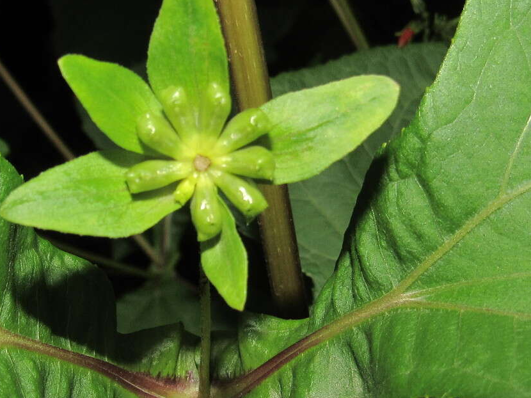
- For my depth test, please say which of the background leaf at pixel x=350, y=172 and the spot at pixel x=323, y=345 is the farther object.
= background leaf at pixel x=350, y=172
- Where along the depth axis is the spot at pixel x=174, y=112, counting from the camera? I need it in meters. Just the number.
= 0.091
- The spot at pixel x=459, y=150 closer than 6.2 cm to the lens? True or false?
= False
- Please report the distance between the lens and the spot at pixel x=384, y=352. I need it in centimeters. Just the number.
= 9.9
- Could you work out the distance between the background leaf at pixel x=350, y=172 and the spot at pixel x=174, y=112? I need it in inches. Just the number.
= 2.0
